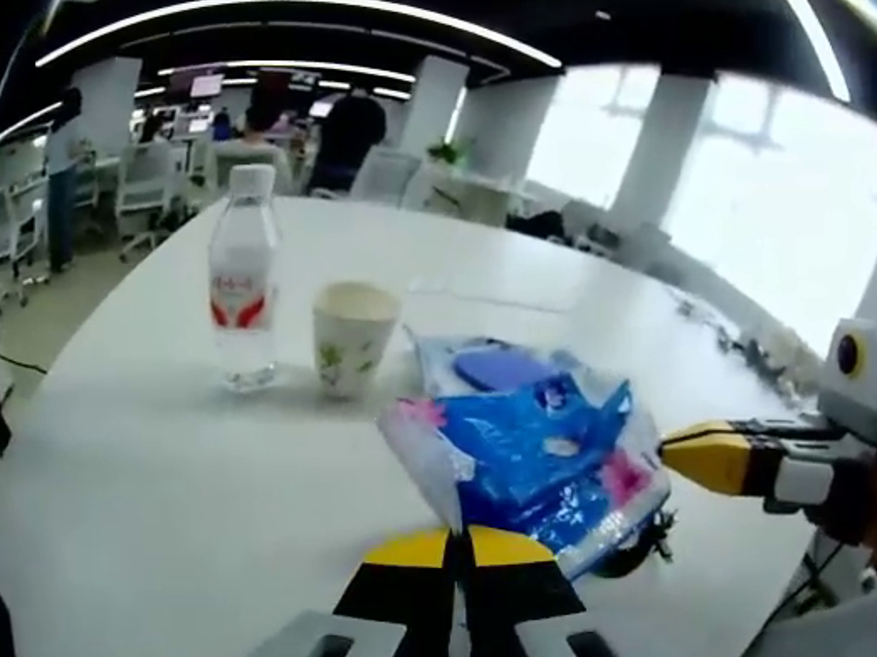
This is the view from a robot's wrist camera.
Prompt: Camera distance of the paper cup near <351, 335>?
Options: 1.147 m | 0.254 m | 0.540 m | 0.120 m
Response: 0.254 m

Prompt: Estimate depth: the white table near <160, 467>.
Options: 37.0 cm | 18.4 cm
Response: 18.4 cm

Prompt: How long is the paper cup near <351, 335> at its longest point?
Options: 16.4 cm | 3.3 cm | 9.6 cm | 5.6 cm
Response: 9.6 cm

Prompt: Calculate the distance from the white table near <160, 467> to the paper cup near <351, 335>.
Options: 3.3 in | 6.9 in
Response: 6.9 in

